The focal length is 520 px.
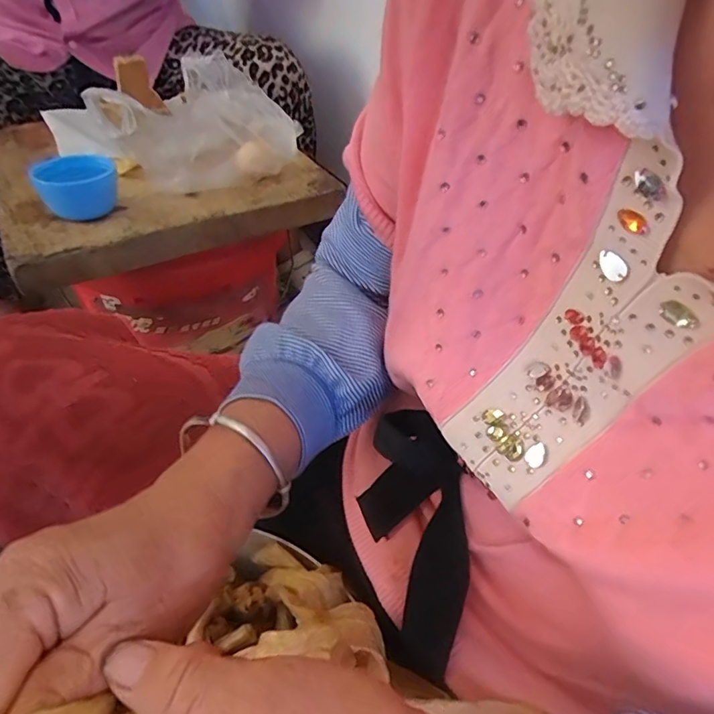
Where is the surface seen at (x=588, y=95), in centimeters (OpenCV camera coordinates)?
(6.3, -7.1, 14.3)

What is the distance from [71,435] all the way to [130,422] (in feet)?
0.11

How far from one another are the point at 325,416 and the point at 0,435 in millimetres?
189

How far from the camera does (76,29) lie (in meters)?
1.00

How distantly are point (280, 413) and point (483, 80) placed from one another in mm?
176

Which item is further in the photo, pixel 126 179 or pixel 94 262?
pixel 126 179

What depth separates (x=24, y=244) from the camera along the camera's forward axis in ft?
1.72

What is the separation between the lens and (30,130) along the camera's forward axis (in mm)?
743

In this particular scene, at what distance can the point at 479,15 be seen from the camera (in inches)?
7.21

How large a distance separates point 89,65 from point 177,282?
2.210 ft

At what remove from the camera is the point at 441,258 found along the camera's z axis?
0.23 meters

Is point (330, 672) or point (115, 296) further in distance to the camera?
point (115, 296)

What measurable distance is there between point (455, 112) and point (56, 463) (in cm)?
29.7

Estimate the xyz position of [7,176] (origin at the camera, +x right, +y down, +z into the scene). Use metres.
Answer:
(-0.427, -0.220, 0.640)

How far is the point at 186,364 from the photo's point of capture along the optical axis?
382mm

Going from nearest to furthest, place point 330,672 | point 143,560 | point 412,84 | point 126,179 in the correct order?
point 330,672
point 143,560
point 412,84
point 126,179

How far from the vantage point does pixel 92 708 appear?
168mm

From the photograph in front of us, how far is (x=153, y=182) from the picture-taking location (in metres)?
0.62

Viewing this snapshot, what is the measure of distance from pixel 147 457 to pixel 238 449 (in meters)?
0.13

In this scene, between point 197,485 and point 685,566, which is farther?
point 197,485

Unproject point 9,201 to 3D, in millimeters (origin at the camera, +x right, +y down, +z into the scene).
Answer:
(-387, -174, 585)

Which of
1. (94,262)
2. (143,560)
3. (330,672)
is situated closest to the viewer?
(330,672)

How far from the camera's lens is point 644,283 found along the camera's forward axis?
0.17 metres
